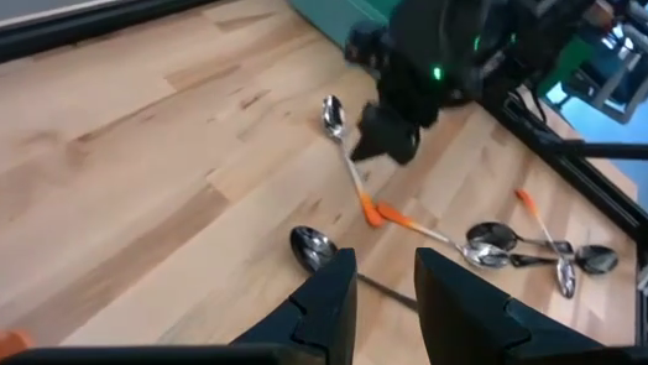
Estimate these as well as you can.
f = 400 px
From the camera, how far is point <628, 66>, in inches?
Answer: Its depth is about 78.4 inches.
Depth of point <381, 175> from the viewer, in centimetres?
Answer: Close to 48.8 centimetres.
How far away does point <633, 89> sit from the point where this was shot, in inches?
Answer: 78.0 inches or so.
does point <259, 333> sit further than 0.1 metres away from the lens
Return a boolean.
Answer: false
